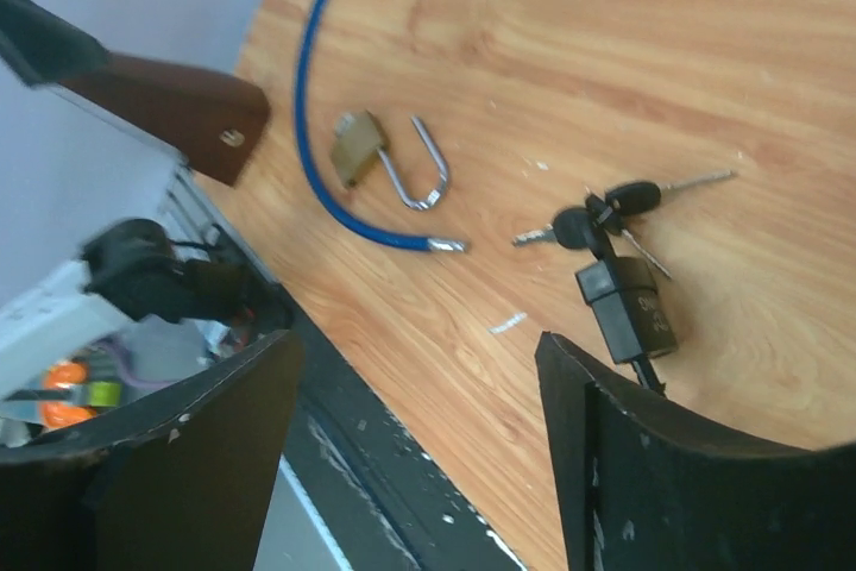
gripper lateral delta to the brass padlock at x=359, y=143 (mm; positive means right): -60
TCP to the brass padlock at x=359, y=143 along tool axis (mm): 295
